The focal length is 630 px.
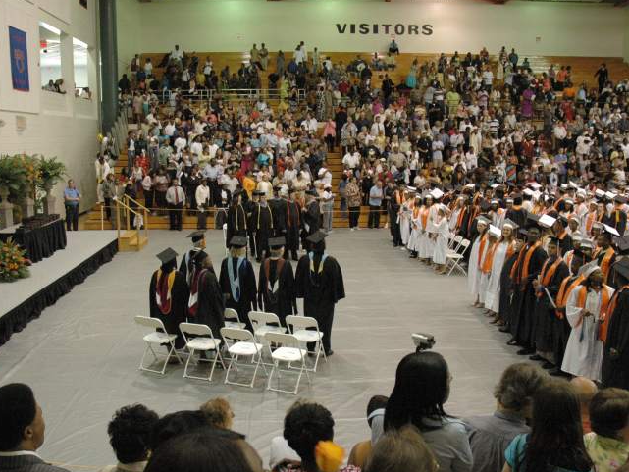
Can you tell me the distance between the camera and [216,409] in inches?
136

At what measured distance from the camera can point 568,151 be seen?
24.8m

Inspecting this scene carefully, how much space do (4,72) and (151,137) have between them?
6471 millimetres

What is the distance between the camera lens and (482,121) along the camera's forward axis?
2520 cm

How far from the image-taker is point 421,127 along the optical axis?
23.7 m

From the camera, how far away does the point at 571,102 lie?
89.1 ft

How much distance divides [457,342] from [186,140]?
14846 mm

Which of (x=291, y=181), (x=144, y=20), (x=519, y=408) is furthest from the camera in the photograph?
(x=144, y=20)

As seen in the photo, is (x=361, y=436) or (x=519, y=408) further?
(x=361, y=436)

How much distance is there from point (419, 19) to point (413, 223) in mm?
19609

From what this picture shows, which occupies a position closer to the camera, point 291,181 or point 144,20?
point 291,181

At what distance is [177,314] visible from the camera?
8067mm

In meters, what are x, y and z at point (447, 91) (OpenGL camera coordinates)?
(5.70, 6.18, -27.25)

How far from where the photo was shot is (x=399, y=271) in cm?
1370

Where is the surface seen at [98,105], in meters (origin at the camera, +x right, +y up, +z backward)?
(-8.19, 4.95, -23.51)

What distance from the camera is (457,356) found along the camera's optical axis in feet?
27.8

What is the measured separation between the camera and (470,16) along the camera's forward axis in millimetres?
31607

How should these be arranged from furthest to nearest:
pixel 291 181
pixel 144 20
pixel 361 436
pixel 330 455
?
pixel 144 20 → pixel 291 181 → pixel 361 436 → pixel 330 455

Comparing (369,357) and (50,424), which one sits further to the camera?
(369,357)

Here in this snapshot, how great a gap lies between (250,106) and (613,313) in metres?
21.2

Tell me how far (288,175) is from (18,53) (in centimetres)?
821

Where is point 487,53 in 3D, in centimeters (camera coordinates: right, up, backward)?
(818, 867, -3030)

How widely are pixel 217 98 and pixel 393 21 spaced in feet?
35.3
